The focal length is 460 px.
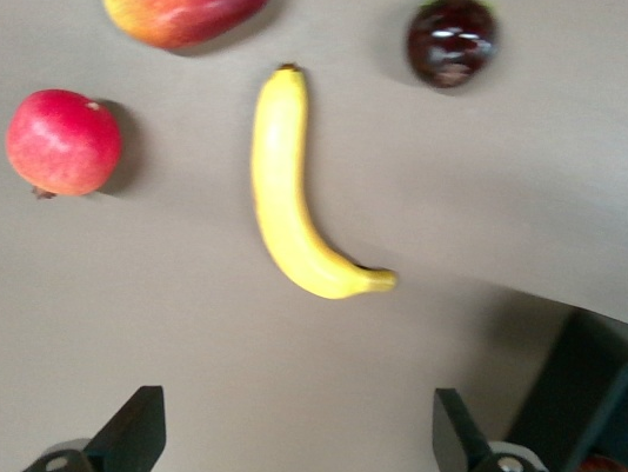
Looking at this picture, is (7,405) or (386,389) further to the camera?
(7,405)

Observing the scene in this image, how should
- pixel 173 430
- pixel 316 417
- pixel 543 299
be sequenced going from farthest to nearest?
1. pixel 173 430
2. pixel 316 417
3. pixel 543 299

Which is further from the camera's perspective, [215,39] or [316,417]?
[316,417]

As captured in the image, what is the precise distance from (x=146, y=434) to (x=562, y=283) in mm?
340

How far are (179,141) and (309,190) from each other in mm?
116

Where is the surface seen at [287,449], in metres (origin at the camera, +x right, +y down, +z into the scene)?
(-0.026, 0.207, 0.440)

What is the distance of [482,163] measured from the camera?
0.350m

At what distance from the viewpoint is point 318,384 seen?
0.418 m

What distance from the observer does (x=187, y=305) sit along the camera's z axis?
16.47 inches

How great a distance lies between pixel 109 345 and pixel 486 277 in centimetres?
35.3

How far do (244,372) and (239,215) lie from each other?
149mm

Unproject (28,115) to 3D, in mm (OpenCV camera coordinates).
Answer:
(-200, -84, 325)

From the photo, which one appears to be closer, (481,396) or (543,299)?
(543,299)

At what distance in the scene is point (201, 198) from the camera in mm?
392

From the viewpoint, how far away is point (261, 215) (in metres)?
0.349

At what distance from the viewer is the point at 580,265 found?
0.358m

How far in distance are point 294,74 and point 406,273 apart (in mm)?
181

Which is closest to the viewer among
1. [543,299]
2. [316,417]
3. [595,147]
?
[595,147]

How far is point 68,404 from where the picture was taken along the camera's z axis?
1.529 ft

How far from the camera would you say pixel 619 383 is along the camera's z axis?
27.6 centimetres

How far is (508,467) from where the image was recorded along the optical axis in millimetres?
101

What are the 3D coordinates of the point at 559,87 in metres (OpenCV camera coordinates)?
(0.181, -0.109, 0.329)

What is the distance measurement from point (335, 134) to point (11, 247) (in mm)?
322
